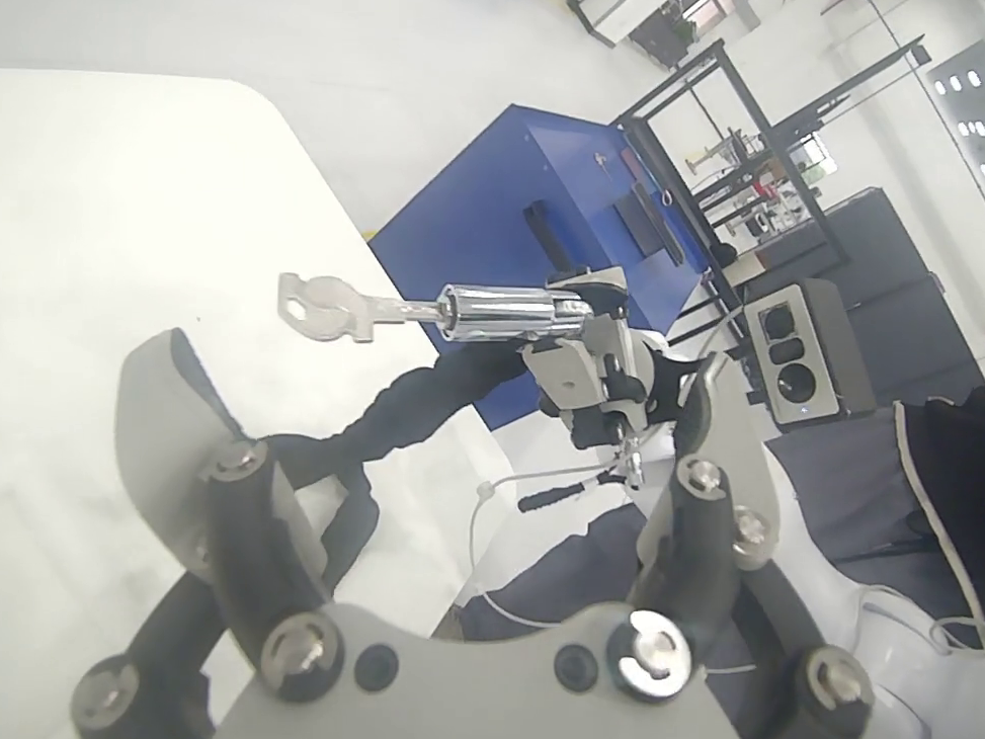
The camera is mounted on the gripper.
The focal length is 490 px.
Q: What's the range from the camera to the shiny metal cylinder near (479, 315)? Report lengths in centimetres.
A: Depth: 15.0 centimetres.
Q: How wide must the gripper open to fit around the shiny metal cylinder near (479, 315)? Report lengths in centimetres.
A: Around 1.6 centimetres, I'd say.
